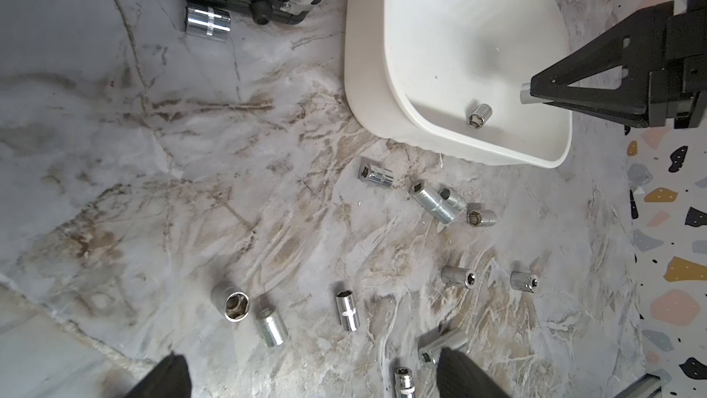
In camera coordinates, the small silver socket at pixel column 371, row 173 has a depth of 25.2 cm.
Relative to the jaws, the side-to-side position of the small silver socket at pixel column 371, row 173 is 4.5 cm to the right.
